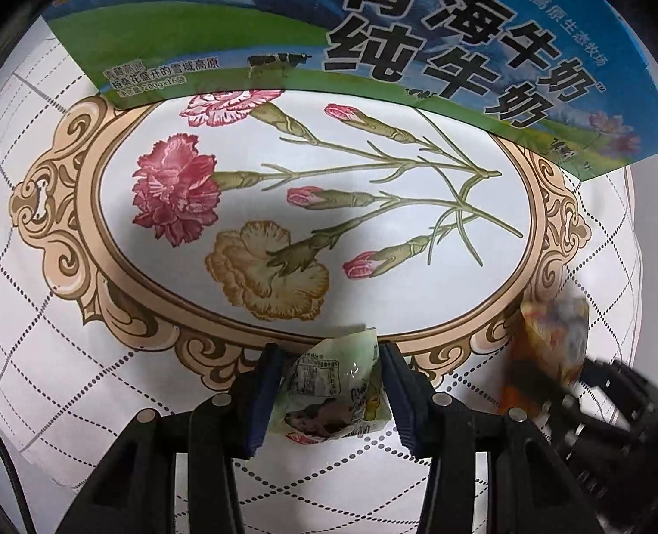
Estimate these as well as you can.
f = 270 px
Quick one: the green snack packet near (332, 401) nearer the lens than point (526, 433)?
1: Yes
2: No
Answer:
2
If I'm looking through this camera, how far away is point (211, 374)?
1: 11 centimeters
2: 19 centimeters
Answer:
1
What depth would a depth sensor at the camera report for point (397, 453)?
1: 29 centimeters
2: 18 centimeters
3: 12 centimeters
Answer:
3
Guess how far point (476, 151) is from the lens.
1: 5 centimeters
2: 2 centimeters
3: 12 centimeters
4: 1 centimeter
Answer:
3
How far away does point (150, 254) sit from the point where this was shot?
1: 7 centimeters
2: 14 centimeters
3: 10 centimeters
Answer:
3
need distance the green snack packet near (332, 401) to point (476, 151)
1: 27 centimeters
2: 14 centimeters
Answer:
2
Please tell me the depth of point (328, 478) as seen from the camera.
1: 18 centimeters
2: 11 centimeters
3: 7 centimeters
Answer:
2
